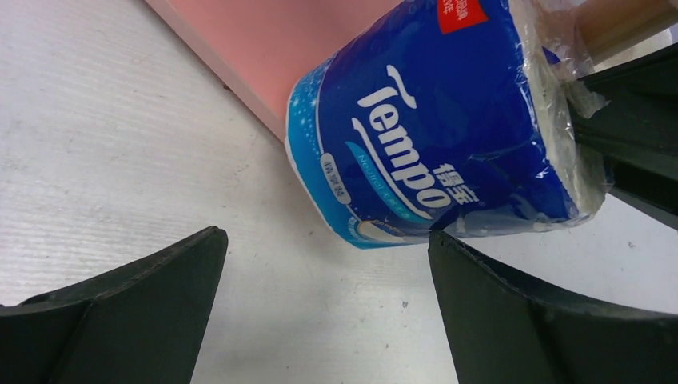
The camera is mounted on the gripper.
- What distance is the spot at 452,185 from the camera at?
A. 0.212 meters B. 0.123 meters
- B
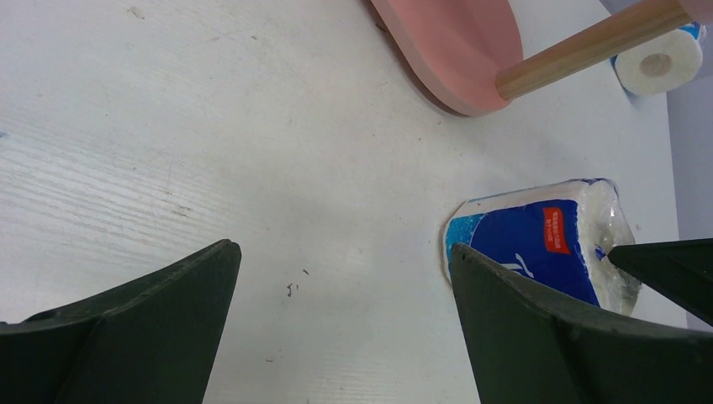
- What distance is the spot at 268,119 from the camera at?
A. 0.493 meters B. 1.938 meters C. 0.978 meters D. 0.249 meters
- D
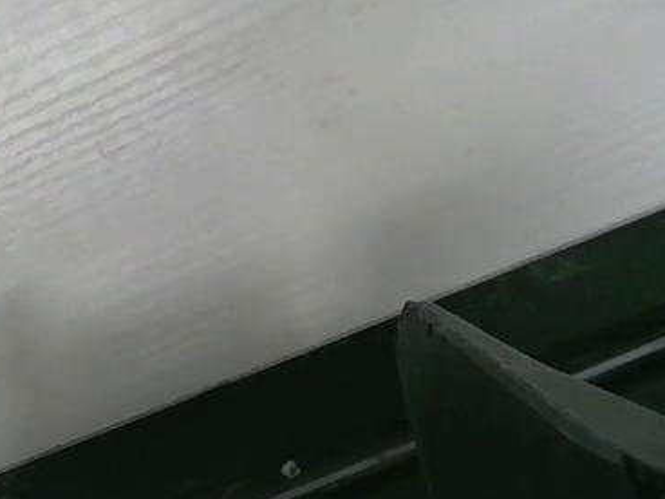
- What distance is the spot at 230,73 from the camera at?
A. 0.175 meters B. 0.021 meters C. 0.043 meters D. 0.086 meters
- A
